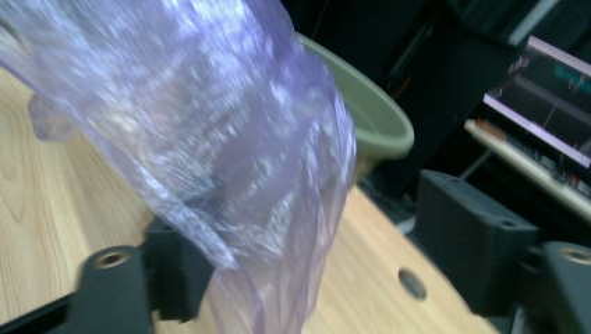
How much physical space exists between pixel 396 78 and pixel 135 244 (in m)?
2.117

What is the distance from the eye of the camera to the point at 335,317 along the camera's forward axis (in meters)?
0.322

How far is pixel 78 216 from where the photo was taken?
269mm

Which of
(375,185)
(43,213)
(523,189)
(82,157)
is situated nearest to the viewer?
(43,213)

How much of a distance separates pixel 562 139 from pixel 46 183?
2.007 metres

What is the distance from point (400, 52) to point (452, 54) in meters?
0.364

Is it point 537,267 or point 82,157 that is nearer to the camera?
point 537,267

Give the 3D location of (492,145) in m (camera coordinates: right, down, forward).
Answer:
(0.899, -0.099, 1.369)

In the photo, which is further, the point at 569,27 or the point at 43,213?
the point at 569,27

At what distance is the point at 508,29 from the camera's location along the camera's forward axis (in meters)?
1.772

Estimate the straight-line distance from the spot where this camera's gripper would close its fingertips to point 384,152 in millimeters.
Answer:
110

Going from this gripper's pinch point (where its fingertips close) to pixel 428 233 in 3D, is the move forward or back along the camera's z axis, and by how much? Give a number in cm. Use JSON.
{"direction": "back", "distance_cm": 2.1}

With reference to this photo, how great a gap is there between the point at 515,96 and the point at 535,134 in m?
0.224

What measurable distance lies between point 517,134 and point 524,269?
1.915 m

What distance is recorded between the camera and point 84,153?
32.6 cm

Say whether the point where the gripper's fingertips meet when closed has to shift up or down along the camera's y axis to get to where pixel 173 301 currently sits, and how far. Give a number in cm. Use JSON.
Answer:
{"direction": "down", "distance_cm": 2.5}

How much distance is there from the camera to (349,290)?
0.363 metres

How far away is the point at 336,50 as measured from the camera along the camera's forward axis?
1615 mm

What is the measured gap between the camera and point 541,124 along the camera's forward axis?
1554mm

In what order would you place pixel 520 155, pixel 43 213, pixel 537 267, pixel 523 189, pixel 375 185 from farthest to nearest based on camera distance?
pixel 375 185
pixel 523 189
pixel 520 155
pixel 43 213
pixel 537 267

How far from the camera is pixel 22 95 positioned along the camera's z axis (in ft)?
1.153

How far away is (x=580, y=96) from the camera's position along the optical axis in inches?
57.30

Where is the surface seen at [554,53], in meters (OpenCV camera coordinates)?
(1.287, -0.565, 1.496)

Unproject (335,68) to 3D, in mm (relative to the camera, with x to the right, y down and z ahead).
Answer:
(47, -114, 352)

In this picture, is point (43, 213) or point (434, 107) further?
point (434, 107)

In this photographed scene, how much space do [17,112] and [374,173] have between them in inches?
81.17

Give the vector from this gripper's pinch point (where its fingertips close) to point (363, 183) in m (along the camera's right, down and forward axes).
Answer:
(0.461, 0.103, 1.977)
